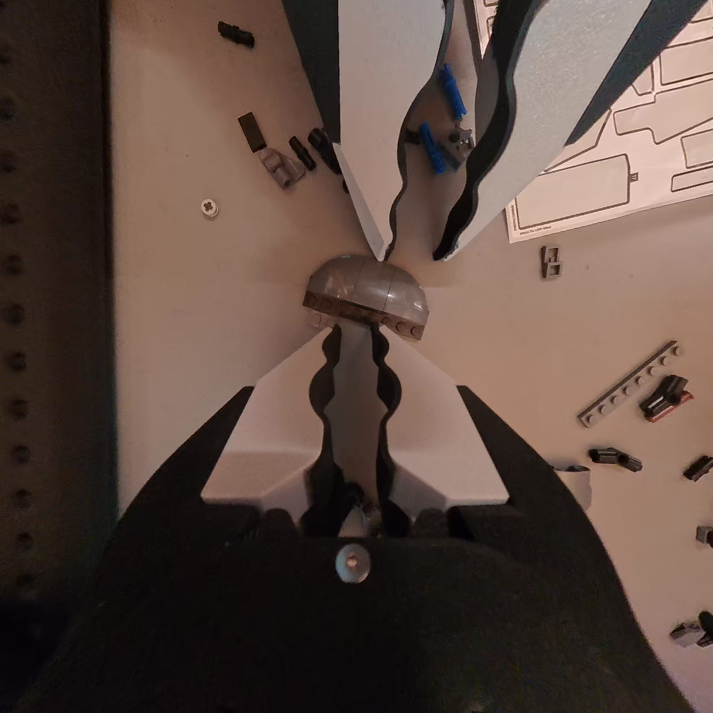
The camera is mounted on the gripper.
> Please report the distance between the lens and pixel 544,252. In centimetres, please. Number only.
15.3
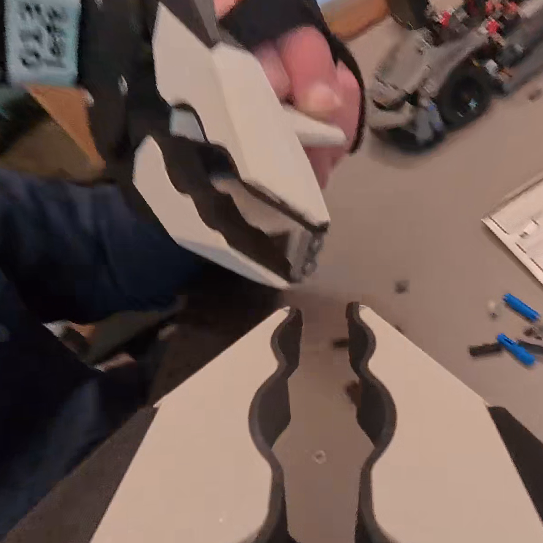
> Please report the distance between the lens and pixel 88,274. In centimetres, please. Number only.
43.8
